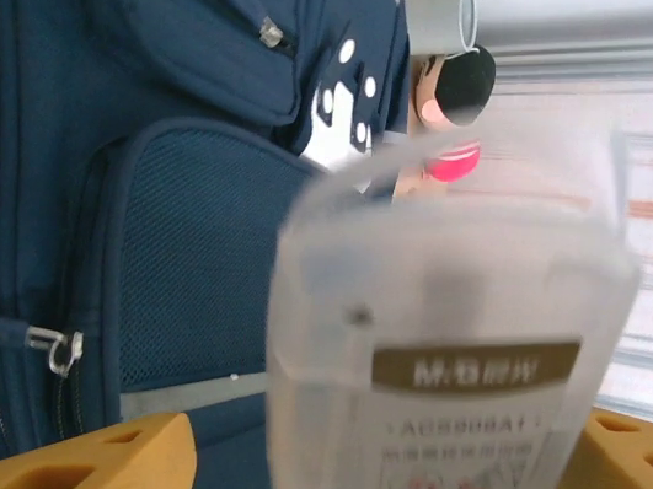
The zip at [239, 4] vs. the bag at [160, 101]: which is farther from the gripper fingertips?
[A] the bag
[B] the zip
[B] the zip
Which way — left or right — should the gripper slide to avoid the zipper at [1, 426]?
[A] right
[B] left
[A] right
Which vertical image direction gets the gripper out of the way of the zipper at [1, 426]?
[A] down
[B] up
[B] up
